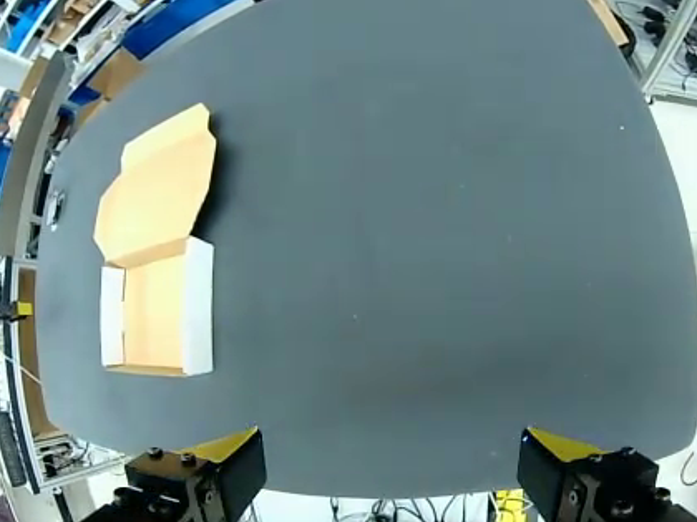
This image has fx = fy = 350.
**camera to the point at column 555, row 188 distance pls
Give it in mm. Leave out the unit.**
258

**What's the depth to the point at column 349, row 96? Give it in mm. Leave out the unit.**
348

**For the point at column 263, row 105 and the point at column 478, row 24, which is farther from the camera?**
point at column 263, row 105

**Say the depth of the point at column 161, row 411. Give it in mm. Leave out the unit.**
381

